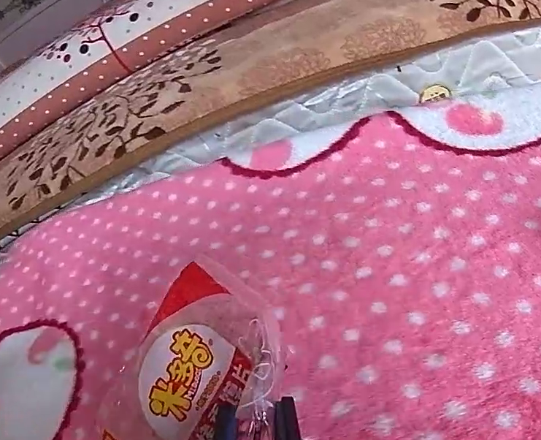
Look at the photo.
Looking through the camera, the spot at (85, 248) is about 318 millimetres away.
In this image, the depth of the snack wrapper at (188, 391) is roughly 123 millimetres.
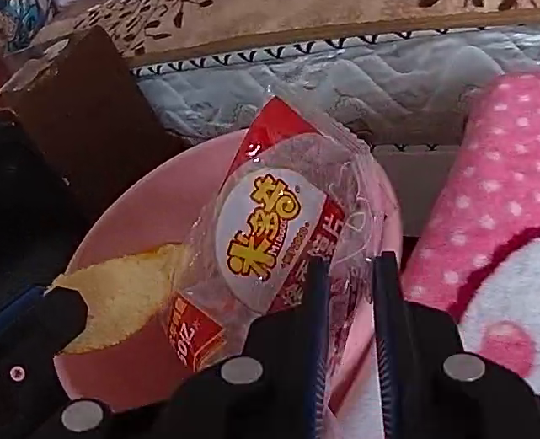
Looking through the camera, the spot at (453, 149) is about 590 millimetres away.
In this image, the depth of the spot at (432, 106) is roughly 563 millimetres.
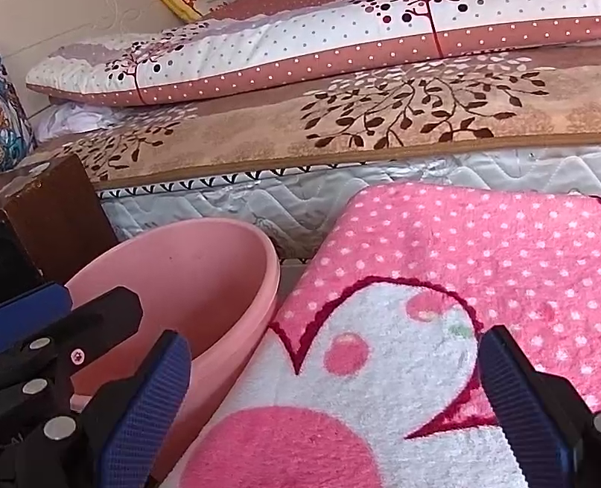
Looking through the camera, the bin at (185, 291) is about 470 millimetres away.
In this image, the depth of the spot at (475, 168) is roughly 567 millimetres.
